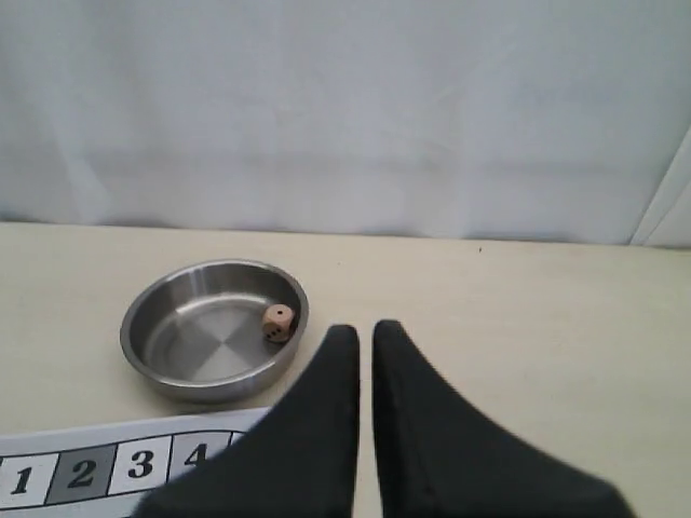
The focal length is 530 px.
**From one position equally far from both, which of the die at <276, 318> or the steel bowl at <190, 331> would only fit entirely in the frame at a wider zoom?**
The steel bowl

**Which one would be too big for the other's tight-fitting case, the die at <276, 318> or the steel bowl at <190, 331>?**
The steel bowl

